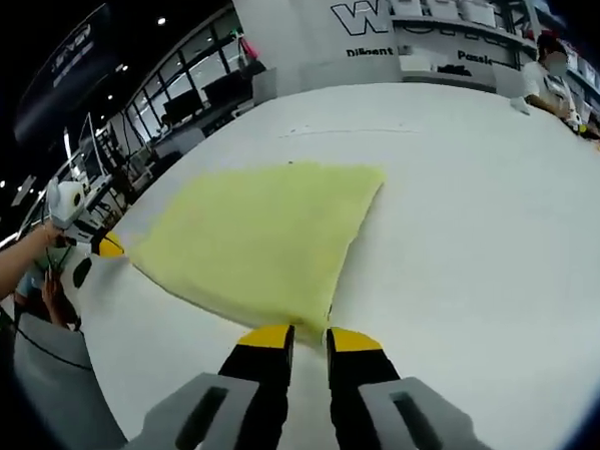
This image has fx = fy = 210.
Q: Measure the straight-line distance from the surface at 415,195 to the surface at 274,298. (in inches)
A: 6.6 in
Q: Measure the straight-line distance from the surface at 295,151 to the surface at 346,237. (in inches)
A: 9.1 in
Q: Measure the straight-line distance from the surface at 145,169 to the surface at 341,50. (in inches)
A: 168.6 in
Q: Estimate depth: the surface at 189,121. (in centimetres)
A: 214.3 cm
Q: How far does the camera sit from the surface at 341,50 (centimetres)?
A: 178.9 cm
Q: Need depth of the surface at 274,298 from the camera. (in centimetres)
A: 14.8 cm
